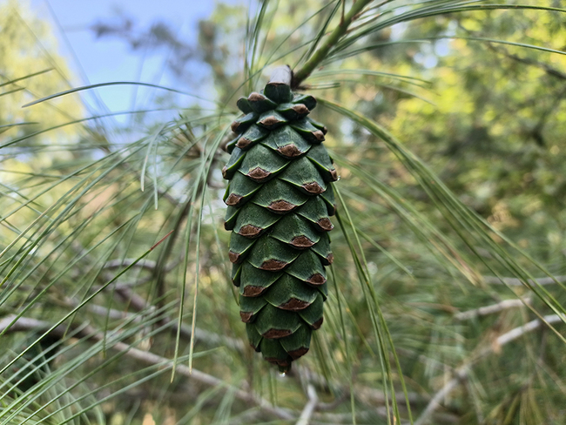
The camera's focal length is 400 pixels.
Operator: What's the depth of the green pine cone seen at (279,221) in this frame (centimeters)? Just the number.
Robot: 19
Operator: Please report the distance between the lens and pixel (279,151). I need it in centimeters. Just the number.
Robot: 19
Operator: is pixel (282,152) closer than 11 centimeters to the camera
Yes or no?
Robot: no
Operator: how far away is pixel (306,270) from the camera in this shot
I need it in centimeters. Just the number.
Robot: 19
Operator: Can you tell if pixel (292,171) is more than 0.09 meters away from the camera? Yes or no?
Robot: yes
